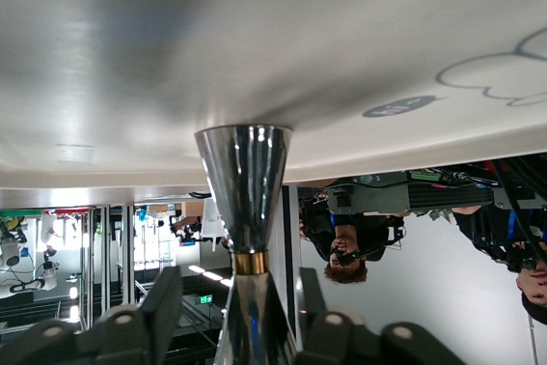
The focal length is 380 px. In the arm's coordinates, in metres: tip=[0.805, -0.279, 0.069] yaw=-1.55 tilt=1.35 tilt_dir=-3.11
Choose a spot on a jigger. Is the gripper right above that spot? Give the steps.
Jigger: at (244, 156)
Spot straight below the gripper: (229, 145)
Gap right in the picture ≈ 0.008 m
Gap up in the picture ≈ 0.031 m, after correcting for the viewing angle (in raw pixels, the point is below the landing spot)
Picture right, in the arm's axes = (cos(yaw), sin(yaw)) = (cos(-1.55), sin(-1.55)) = (0.021, -1.000)
Picture up, in the arm's axes = (-sin(yaw), cos(yaw)) = (1.000, 0.021)
Move = gap right · picture right + gap up · picture up = 0.008 · (0.021, -1.000) + 0.031 · (1.000, 0.021) = (0.031, -0.007) m
Target = tip + move = (0.805, -0.279) + (0.031, -0.007) = (0.836, -0.286) m
Length of the move = √(0.031² + (-0.007)²) = 0.032 m
Lined up (within 0.02 m)? 0.032 ≥ 0.02, so no
